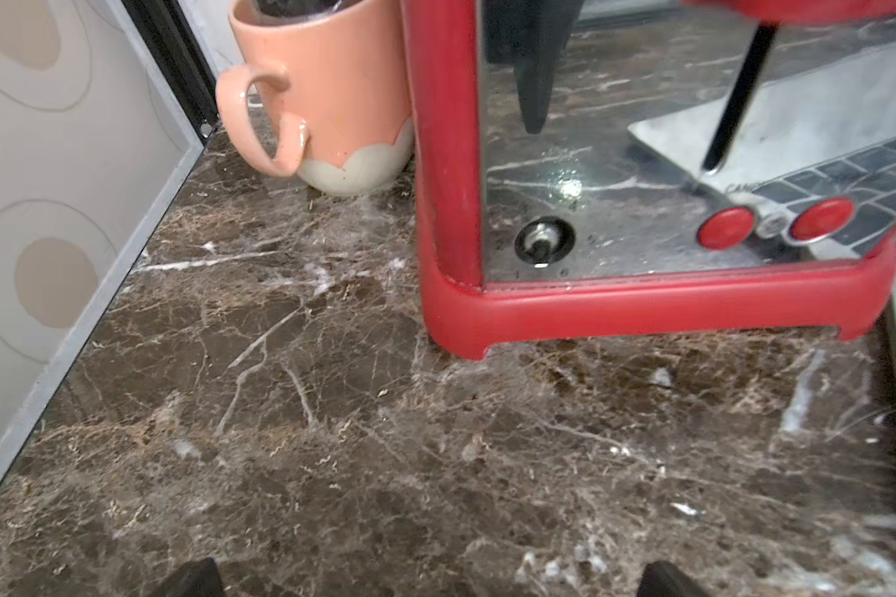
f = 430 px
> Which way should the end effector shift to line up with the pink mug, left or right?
left
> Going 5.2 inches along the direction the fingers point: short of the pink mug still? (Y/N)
Y
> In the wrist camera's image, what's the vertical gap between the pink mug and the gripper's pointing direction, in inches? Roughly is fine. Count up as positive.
4
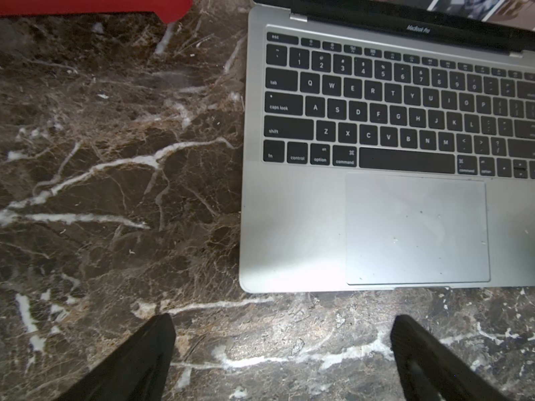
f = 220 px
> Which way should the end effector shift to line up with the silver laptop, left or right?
right
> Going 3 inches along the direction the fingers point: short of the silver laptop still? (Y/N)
Y
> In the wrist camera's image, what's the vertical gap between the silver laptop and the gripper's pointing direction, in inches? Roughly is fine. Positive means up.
1
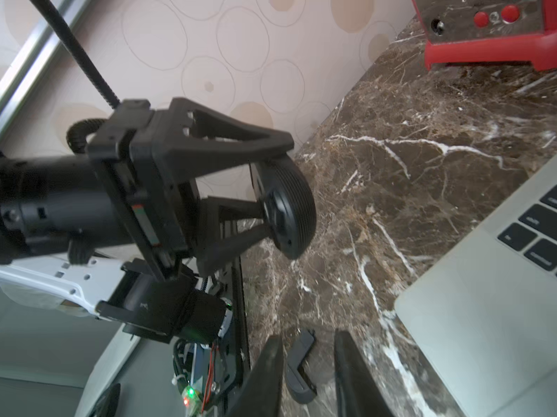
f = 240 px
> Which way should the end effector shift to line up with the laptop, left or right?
right
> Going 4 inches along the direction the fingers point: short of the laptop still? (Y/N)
N
